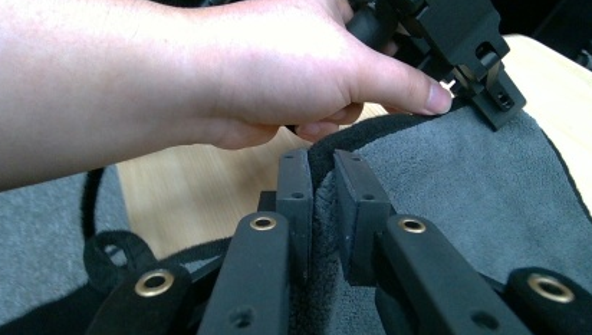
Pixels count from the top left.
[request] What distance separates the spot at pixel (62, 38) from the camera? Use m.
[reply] I'd say 0.108 m.
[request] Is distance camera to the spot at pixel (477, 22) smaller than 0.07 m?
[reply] nope
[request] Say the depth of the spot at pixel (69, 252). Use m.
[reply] I'd say 0.833 m.
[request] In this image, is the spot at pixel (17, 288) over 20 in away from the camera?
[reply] yep
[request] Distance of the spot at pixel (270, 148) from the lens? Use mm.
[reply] About 270 mm.
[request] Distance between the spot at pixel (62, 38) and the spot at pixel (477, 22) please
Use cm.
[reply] Close to 18.1 cm.
